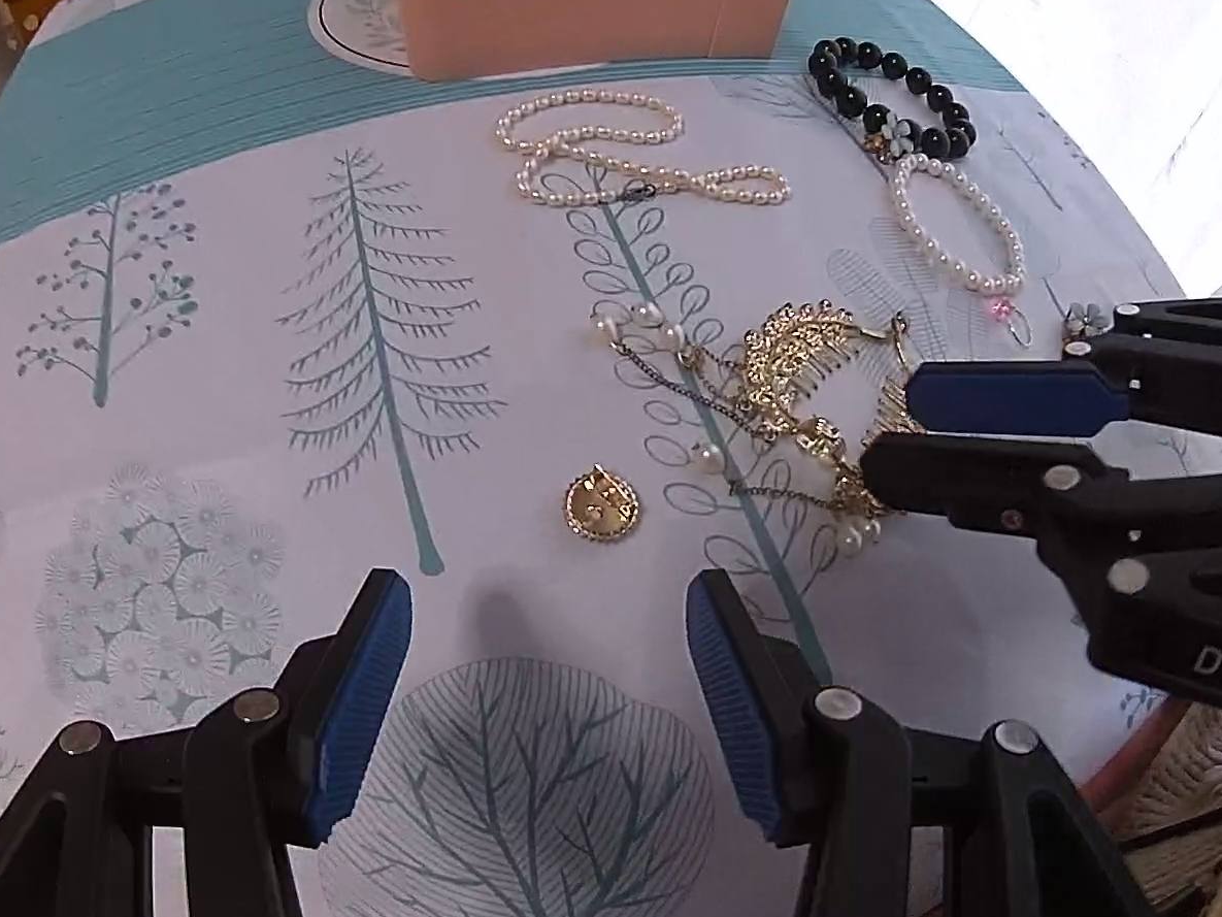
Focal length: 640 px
The image puts the gold brooch at a depth of 16.6 centimeters.
Seen from the camera, the desk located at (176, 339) lies at a depth of 18.3 centimeters.
The vector from the gold brooch located at (604, 504) to the desk has a length of 14.7 centimeters.
The true width of the gold brooch is 2.0 centimeters.
